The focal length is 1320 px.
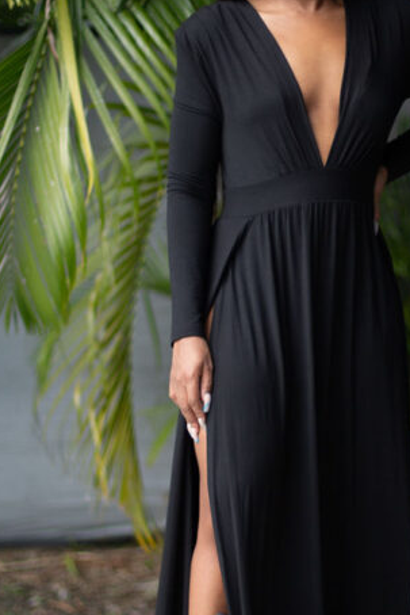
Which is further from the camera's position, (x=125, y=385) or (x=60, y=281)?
(x=125, y=385)

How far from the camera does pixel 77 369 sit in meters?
3.64

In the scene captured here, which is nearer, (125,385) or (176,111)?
(176,111)

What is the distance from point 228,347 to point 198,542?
0.42 metres

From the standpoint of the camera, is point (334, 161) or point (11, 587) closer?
point (334, 161)

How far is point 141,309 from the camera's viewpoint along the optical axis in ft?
14.7

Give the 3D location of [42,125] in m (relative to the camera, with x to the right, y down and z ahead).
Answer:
(-0.36, -0.40, 2.95)

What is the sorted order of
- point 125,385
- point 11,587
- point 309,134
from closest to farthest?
point 309,134
point 125,385
point 11,587

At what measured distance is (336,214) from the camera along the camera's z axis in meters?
2.57

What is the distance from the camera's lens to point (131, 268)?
11.8ft

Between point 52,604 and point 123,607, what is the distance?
0.23m

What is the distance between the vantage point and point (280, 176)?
2.54m

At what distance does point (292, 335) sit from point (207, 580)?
523mm

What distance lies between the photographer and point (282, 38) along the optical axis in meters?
2.55

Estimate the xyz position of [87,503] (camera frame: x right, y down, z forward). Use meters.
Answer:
(-0.40, 0.67, 4.61)

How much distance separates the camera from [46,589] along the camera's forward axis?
438 cm

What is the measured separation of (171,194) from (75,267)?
1.31ft

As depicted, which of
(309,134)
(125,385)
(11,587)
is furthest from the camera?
(11,587)

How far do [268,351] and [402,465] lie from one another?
38cm

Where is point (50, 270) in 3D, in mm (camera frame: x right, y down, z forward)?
(-339, -82, 2956)

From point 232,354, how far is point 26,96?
0.82 meters

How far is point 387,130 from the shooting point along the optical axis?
2.64m

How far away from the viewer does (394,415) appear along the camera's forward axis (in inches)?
105
